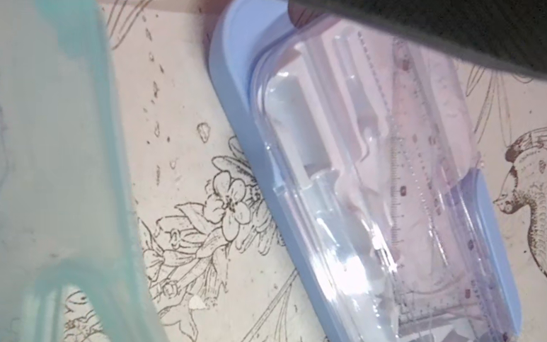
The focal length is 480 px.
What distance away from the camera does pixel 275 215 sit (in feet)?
0.617

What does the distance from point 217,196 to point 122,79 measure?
50mm

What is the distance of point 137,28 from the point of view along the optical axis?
0.160 metres

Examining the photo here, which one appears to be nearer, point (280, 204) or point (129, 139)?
point (129, 139)

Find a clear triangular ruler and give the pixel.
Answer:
(423,172)

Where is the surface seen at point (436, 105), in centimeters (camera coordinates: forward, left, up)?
(21.9, -6.5, 2.4)

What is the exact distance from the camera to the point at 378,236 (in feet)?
0.641

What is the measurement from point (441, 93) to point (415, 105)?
0.016 meters

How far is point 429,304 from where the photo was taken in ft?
0.695

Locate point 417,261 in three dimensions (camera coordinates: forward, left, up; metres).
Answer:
(0.208, -0.058, -0.037)

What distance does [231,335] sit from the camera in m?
0.175

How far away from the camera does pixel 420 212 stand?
212mm

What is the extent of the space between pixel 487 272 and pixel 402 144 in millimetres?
79

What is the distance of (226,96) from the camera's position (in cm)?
17.4

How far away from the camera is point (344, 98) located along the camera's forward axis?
0.185m

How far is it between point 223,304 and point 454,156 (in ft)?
0.402
